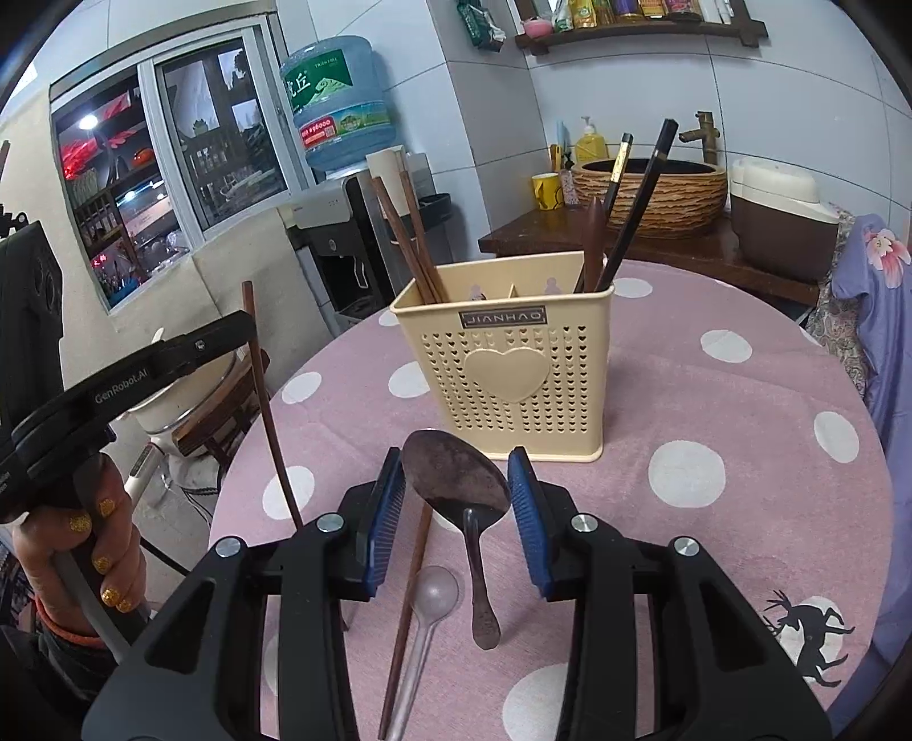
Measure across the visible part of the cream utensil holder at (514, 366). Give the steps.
True size ≈ 13.0 cm
Edge pixels: (413, 352), (606, 357)
Size in pixels = √((606 − 413)² + (357 − 352)²) = 193 px
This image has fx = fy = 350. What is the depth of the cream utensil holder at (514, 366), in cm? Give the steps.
Distance = focal length × true size / size in pixels = 350 × 13.0 / 193 = 23.6 cm
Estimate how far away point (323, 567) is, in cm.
6.5
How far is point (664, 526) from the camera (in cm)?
20.2
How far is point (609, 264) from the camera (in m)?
0.176
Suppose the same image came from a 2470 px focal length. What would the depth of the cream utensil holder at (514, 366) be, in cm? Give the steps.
Distance = focal length × true size / size in pixels = 2470 × 13.0 / 193 = 166.4 cm
